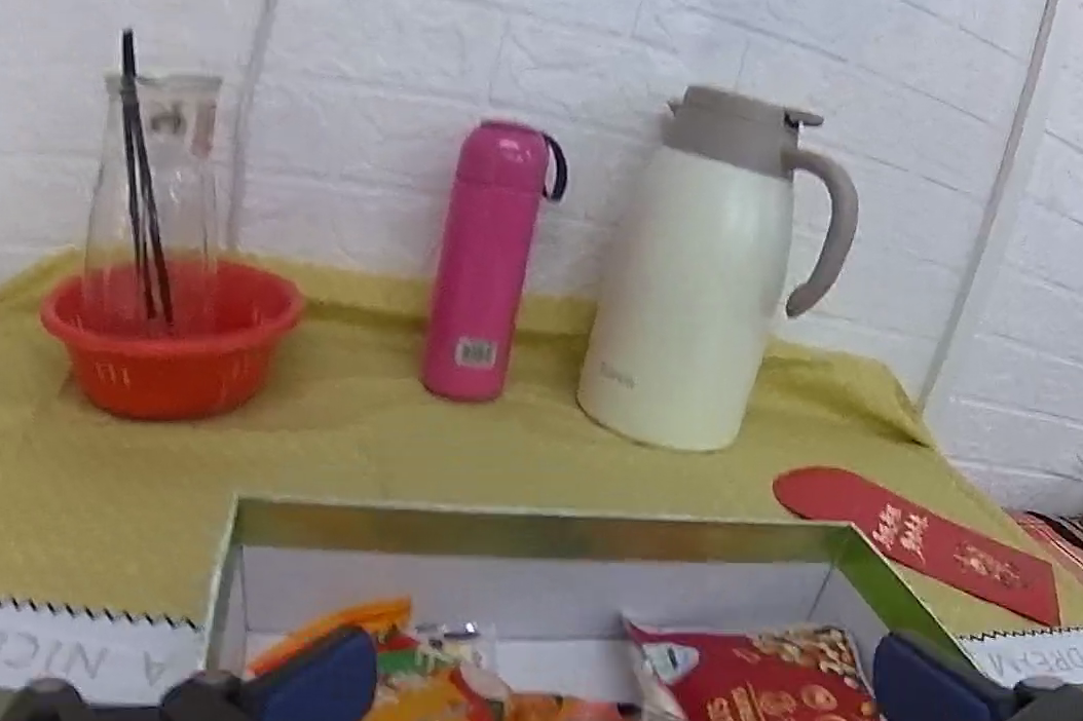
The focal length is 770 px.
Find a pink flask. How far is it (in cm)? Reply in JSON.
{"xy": [496, 194], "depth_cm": 49.0}
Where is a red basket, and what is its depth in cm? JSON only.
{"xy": [132, 375], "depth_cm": 37.5}
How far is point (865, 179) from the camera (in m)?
0.630
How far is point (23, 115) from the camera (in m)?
0.410
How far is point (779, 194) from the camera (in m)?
0.503
